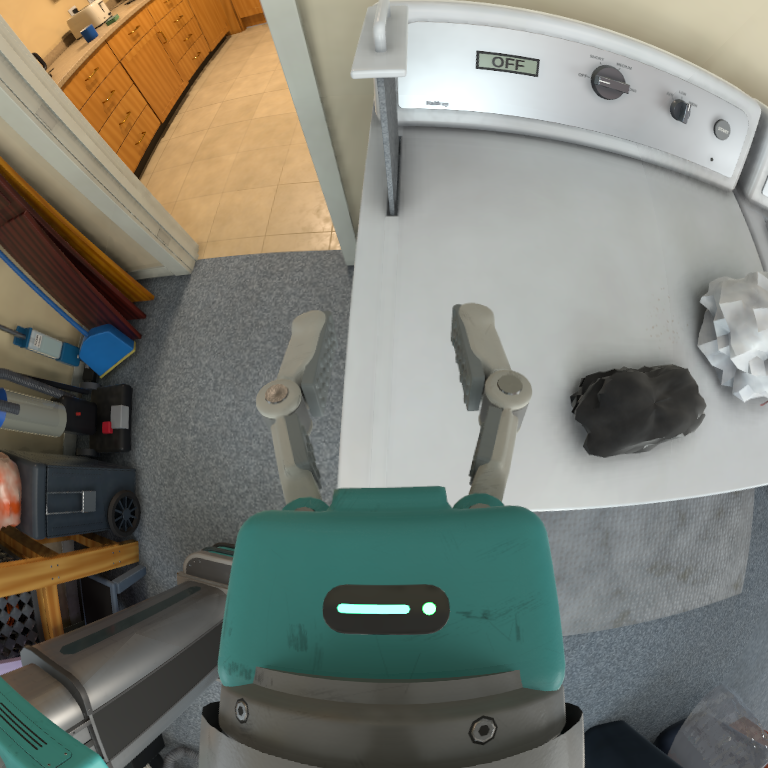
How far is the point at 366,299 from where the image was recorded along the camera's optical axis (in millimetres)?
396

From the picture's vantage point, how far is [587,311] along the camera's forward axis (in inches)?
14.80

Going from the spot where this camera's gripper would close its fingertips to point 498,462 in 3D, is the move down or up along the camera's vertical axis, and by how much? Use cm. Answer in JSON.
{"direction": "down", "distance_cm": 3.2}

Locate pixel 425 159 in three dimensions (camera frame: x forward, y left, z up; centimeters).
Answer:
(43.5, -5.6, 30.5)

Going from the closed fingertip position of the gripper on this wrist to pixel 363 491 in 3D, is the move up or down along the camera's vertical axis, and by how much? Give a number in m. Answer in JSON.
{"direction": "down", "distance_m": 0.034}

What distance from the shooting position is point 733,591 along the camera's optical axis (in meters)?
0.975

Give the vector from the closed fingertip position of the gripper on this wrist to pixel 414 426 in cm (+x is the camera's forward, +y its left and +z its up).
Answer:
(24.5, -2.7, -5.6)

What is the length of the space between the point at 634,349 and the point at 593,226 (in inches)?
6.72

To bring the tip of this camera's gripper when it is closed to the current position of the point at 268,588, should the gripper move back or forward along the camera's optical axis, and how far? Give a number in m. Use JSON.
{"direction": "back", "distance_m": 0.068}

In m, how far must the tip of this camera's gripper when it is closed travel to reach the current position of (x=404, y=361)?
0.260

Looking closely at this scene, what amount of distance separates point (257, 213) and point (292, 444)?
5.689ft

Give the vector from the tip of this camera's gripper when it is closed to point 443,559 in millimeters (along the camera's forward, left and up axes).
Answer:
(-66, -6, -41)

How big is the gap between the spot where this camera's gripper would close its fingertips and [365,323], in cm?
27.6

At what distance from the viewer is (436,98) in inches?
15.77

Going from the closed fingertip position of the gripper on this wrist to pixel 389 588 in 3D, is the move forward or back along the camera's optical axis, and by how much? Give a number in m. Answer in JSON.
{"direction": "back", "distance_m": 0.069}

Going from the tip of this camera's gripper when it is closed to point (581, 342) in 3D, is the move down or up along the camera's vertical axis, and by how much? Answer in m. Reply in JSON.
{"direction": "up", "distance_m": 0.032}

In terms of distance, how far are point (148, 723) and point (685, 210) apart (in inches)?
54.50

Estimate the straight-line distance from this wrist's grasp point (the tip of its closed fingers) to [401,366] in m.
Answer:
0.259

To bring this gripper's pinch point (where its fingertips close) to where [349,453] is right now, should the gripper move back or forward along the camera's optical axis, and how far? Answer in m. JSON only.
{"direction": "forward", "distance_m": 0.244}

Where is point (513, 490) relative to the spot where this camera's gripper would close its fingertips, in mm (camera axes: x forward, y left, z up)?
(224, -127, -120)
